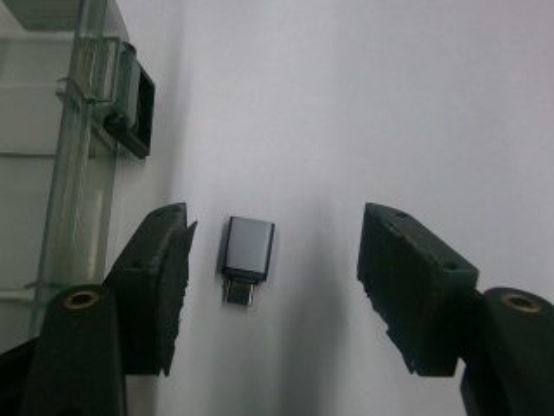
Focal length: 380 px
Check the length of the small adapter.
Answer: Maybe 2.6 cm.
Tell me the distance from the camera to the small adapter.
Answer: 11.5 cm.
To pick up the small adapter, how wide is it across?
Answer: 1.4 cm
